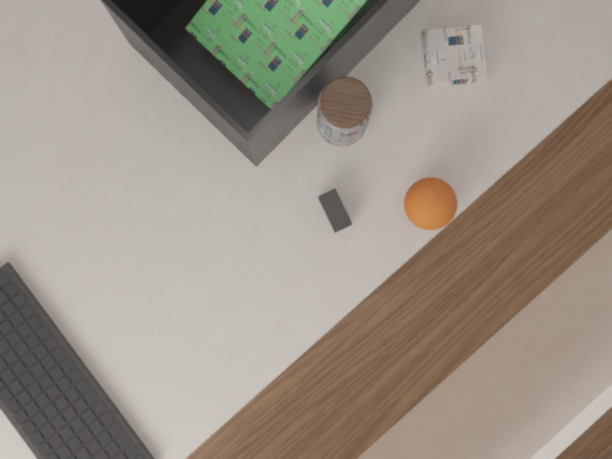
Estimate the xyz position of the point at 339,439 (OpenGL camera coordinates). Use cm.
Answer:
(7.4, -45.8, -220.2)

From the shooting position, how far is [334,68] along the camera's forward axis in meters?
1.33

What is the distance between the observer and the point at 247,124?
4.799ft

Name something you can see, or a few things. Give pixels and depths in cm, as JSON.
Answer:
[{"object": "jar", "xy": [343, 111], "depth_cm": 131.4}, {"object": "box", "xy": [453, 56], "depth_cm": 144.5}]

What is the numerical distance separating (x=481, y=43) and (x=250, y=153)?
14.87 inches

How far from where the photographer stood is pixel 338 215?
1427 mm

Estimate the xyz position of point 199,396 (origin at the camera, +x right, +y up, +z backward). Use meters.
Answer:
(-0.152, -0.238, -1.436)

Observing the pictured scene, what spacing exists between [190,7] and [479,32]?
0.42m

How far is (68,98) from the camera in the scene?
4.817 ft

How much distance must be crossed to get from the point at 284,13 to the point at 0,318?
0.58m

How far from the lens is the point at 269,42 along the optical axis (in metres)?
1.37

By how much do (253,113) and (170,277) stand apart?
0.27m

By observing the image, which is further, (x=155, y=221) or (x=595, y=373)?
(x=155, y=221)

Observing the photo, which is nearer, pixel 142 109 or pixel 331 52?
pixel 331 52

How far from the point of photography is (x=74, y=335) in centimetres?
144.2

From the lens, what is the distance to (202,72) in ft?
4.82

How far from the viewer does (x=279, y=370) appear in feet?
4.72
